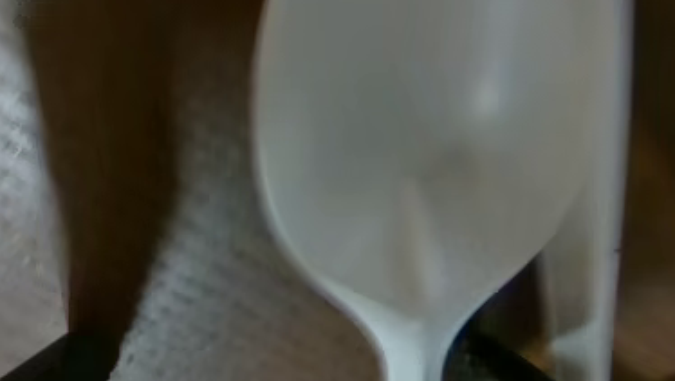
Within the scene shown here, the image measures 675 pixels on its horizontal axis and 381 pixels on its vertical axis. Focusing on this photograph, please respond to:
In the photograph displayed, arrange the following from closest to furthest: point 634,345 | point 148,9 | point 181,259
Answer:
point 148,9, point 181,259, point 634,345

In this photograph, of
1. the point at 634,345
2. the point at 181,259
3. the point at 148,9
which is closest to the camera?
the point at 148,9

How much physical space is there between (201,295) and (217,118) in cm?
3.1

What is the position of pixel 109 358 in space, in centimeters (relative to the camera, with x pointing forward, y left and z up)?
(9.6, 3.8, -2.8)

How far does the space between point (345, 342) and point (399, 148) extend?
1.49 inches

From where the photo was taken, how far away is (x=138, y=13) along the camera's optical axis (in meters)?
0.067

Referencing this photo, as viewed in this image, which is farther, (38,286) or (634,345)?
(634,345)

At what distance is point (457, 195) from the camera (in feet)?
0.275

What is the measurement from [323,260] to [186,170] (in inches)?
0.92

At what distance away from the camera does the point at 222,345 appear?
0.319 feet

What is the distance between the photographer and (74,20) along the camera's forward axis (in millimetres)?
66

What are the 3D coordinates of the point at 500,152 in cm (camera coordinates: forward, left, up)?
(8.1, -2.2, 0.5)

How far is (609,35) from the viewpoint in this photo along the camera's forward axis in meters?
0.075

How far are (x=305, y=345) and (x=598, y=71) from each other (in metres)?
0.060

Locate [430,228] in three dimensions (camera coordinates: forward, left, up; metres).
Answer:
(0.085, -0.013, -0.005)

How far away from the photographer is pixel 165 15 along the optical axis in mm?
67

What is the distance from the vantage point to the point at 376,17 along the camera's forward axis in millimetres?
70

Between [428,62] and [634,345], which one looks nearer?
[428,62]

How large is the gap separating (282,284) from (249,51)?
0.038 meters

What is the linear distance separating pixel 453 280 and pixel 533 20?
0.122 ft

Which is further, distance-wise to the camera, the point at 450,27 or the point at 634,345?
the point at 634,345

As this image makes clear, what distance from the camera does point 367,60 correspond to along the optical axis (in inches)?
2.86

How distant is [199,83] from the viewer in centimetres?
7.3
